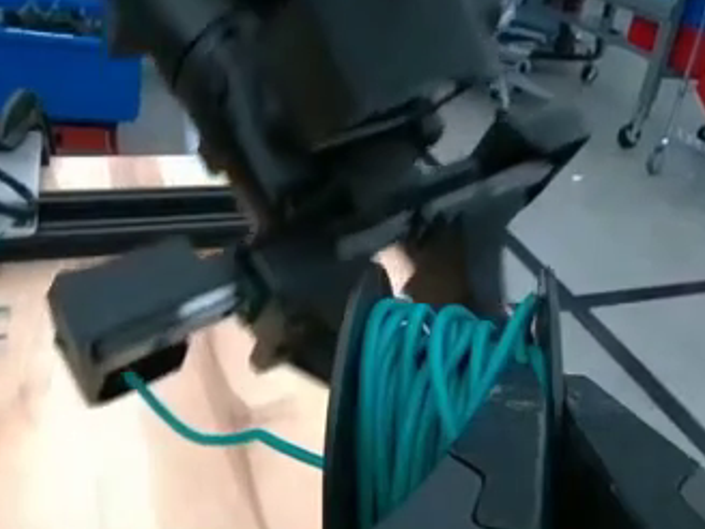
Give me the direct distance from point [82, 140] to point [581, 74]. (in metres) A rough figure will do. 3.06
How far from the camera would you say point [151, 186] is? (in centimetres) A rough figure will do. 65
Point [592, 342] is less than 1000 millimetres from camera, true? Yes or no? No
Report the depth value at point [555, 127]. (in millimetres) 243
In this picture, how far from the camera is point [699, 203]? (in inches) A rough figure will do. 109
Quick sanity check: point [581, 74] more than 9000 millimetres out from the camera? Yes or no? No
